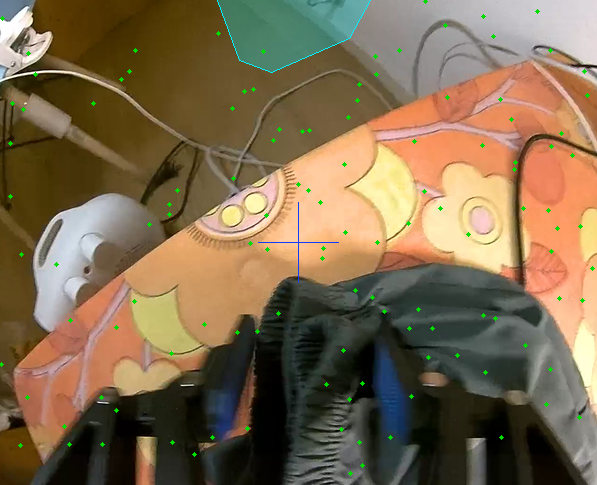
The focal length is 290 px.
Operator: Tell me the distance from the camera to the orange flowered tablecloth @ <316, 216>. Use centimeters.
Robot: 14.9cm
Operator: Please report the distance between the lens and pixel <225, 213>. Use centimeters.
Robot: 15.5cm
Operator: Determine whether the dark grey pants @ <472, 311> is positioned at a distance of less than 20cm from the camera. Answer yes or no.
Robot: yes
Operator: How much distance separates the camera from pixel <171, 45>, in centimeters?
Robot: 71.4cm
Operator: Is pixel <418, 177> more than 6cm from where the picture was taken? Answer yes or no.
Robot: yes
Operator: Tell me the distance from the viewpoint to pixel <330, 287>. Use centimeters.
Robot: 12.4cm
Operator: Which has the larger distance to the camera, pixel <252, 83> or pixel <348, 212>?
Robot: pixel <252, 83>
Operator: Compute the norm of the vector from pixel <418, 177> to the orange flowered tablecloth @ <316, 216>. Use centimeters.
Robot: 6.0cm
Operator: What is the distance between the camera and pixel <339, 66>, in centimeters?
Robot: 58.2cm
